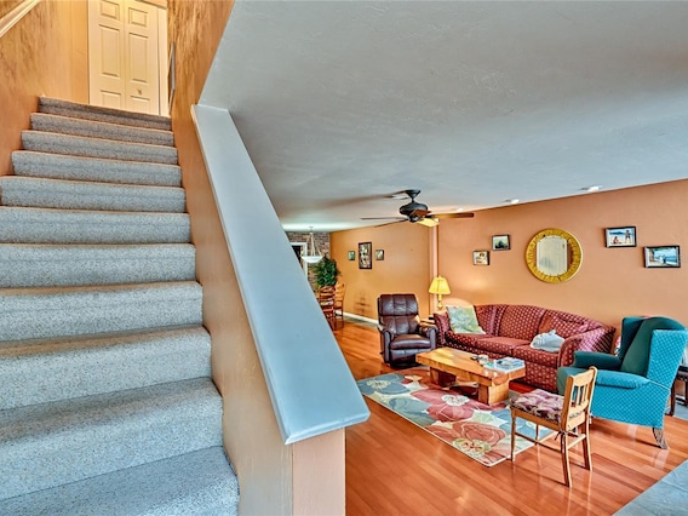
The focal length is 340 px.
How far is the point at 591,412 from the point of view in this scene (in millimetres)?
3119

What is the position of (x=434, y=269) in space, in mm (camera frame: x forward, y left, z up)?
(6544, -1699, -218)

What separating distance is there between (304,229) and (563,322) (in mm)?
5836

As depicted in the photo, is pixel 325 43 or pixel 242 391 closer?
pixel 242 391

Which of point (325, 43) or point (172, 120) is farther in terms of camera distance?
point (172, 120)

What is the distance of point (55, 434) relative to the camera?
905mm

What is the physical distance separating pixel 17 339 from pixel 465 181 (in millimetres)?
3347

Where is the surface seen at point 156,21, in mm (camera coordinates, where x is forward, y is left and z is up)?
(4006, 2233, 2820)

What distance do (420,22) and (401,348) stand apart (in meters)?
4.57

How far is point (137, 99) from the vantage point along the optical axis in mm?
3980

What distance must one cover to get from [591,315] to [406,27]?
4.67 metres

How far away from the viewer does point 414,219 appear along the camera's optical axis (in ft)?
12.5

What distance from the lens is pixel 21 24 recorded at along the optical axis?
1.89 m

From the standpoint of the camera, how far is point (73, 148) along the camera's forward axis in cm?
207

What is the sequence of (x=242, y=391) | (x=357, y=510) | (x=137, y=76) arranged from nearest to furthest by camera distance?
(x=242, y=391)
(x=357, y=510)
(x=137, y=76)

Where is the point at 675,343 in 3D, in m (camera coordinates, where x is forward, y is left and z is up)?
(2.88, -2.69, -0.70)

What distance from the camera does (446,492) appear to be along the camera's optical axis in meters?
2.36

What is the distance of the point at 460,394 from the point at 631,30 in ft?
12.4

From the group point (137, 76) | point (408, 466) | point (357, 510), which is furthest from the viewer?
point (137, 76)

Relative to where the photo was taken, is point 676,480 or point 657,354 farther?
point 657,354

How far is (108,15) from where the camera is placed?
3651 millimetres

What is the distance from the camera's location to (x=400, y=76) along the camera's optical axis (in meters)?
1.35

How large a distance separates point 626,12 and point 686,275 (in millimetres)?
3894
